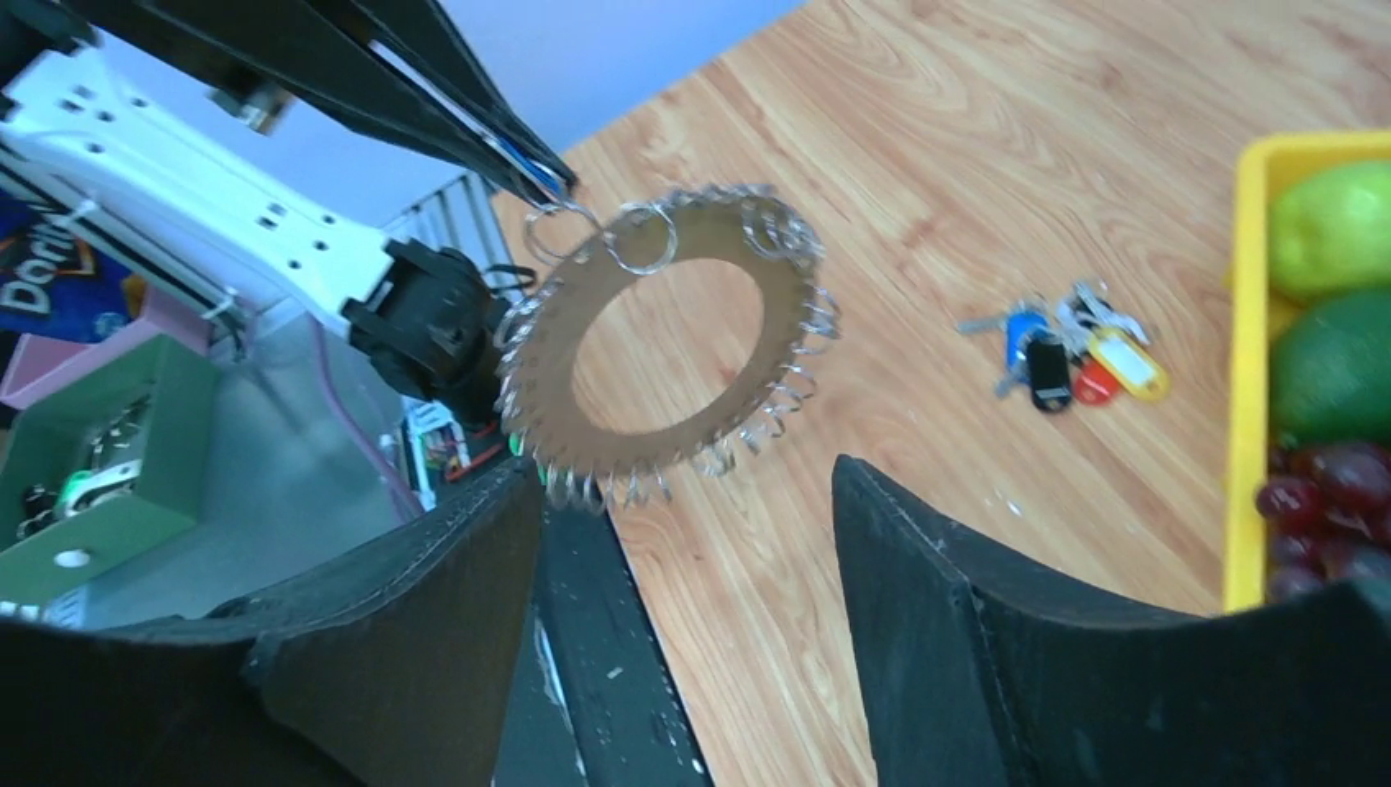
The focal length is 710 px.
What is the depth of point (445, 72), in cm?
19.1
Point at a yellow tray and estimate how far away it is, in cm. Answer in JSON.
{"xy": [1281, 159], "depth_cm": 36.2}
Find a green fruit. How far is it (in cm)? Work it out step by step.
Position in the image: (1331, 217)
Edge pixels: (1329, 171), (1329, 295)
Apparent size = 295 - 171 = 124 px
Real size ≈ 6.2 cm
Distance from the camera = focal length · real size / apparent size = 710 · 6.2 / 124 = 35.5 cm
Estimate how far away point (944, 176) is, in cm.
51.3
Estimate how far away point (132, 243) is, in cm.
64.7
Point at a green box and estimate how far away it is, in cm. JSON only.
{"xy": [161, 369], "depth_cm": 64.6}
